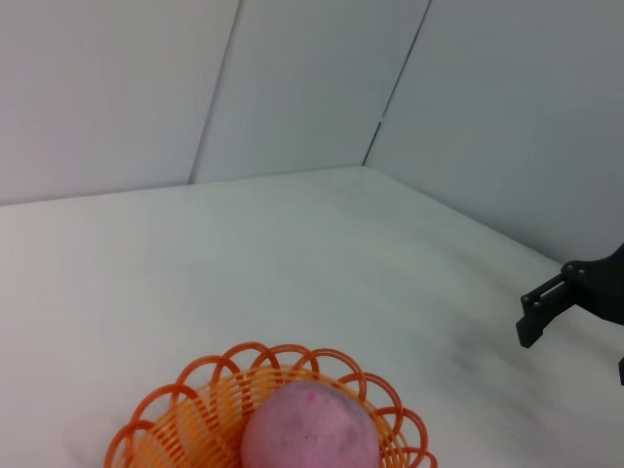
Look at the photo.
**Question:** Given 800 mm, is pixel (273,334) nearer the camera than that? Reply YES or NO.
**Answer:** YES

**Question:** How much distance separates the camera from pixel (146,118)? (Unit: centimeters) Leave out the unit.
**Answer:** 52

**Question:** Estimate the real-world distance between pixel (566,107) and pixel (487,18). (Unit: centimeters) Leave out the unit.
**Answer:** 16

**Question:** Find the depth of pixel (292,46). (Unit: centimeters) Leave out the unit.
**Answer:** 62

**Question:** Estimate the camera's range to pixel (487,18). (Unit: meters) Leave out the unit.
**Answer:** 0.79

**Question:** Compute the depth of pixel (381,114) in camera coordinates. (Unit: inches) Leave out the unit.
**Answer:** 35

